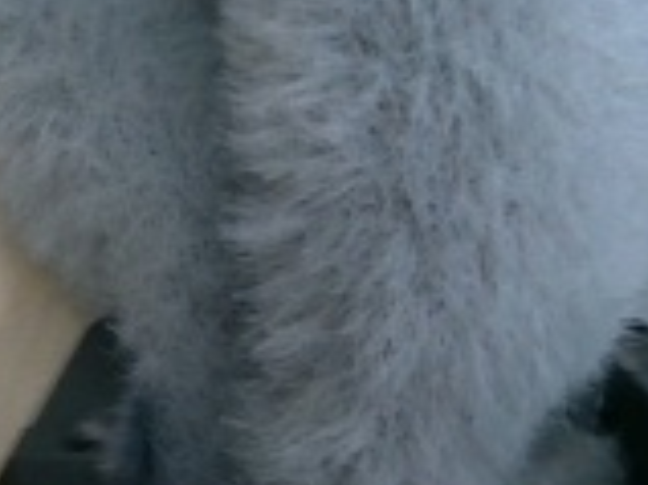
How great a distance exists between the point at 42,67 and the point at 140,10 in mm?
12

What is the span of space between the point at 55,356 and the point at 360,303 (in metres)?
0.047

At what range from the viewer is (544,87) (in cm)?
8.3

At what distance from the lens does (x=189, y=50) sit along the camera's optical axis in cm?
9.2

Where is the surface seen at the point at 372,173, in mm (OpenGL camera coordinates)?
(4, 6, -78)

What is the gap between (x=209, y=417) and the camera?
0.268 feet

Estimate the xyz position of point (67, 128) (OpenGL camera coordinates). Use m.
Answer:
(-0.026, 0.012, -0.091)

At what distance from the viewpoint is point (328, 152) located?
0.258 ft

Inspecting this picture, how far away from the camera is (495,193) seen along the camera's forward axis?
8.0 cm

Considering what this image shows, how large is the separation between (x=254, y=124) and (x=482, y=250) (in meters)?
0.023

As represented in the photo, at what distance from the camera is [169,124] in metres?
0.090

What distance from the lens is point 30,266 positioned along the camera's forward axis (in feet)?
0.349

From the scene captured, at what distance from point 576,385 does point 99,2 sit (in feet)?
0.205

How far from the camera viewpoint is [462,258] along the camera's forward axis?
78 millimetres

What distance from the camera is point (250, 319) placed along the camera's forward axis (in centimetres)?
8.0

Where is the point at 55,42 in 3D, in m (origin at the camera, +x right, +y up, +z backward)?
(-0.028, 0.021, -0.094)

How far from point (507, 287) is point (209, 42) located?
39mm
